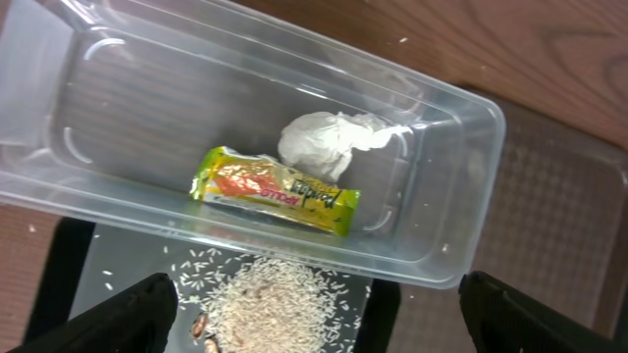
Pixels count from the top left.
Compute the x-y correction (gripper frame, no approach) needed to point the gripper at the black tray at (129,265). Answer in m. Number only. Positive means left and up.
(0.156, -0.110)
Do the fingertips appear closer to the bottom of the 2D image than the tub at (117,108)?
yes
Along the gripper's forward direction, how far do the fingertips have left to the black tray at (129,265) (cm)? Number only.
13.4
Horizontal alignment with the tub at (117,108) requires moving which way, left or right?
left
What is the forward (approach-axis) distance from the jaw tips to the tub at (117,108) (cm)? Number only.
18.3
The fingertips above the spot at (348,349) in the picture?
yes
